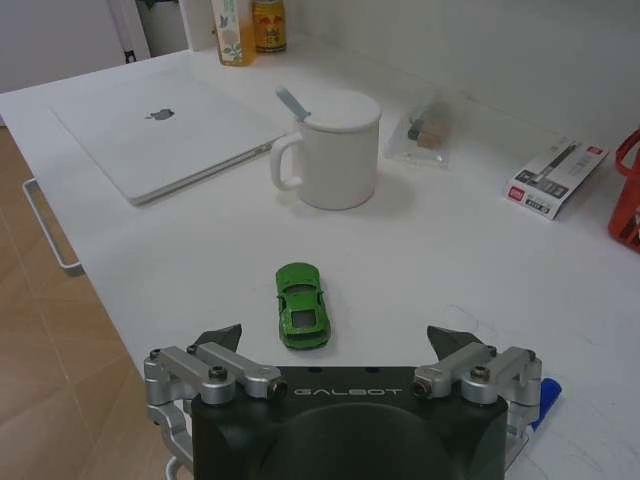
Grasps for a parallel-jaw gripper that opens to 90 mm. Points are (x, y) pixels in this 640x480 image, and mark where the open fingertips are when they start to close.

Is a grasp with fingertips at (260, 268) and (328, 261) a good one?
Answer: No

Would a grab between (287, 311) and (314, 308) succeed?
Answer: No

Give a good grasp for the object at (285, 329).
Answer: [[265, 310], [335, 303]]

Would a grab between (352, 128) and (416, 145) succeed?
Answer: No

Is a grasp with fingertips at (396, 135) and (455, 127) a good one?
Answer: No

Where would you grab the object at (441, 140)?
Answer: [[397, 118], [461, 131]]

